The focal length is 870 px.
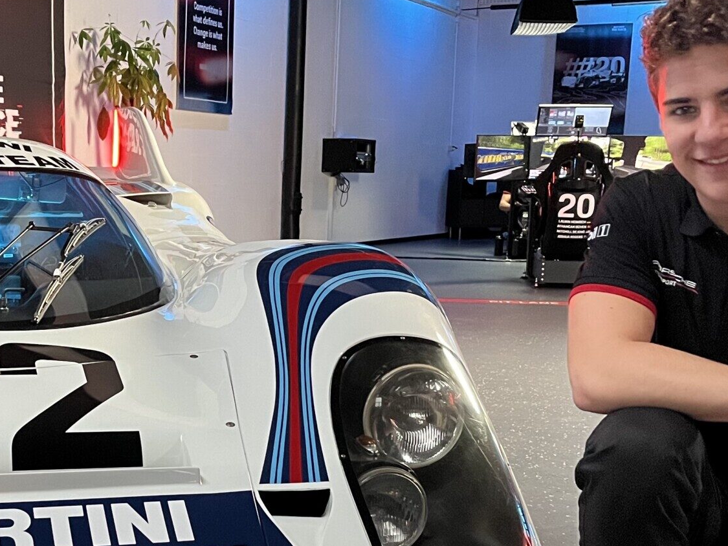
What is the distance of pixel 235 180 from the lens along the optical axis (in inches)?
291

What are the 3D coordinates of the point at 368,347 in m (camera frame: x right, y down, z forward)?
(0.01, 0.10, 1.16)

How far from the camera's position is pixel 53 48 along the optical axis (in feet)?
17.7

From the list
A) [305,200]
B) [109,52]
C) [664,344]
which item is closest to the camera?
[664,344]

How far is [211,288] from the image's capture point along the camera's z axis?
1481 millimetres

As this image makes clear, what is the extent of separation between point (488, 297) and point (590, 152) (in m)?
1.29

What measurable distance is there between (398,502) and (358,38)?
830cm

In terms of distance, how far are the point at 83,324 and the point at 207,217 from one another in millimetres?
1735

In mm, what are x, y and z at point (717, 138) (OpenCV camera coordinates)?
(423, -161, 1034)

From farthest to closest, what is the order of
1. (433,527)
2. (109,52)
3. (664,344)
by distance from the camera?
(109,52), (664,344), (433,527)

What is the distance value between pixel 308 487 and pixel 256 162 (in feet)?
22.3

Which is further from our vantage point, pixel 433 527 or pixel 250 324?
pixel 250 324

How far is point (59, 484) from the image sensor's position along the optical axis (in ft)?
3.24

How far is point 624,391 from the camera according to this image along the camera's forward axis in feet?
3.44

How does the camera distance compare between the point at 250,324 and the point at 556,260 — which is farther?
the point at 556,260

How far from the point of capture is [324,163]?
27.9ft

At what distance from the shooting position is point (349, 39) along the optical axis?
8739 millimetres

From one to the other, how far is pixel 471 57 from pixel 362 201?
3.33 metres

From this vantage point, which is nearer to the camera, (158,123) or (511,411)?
(511,411)

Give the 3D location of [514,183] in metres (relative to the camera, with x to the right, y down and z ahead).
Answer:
(1.46, -0.87, 8.47)

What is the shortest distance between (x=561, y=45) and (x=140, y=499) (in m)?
11.0

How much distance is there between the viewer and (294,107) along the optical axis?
7.79 meters

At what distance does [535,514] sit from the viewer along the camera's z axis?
1991mm
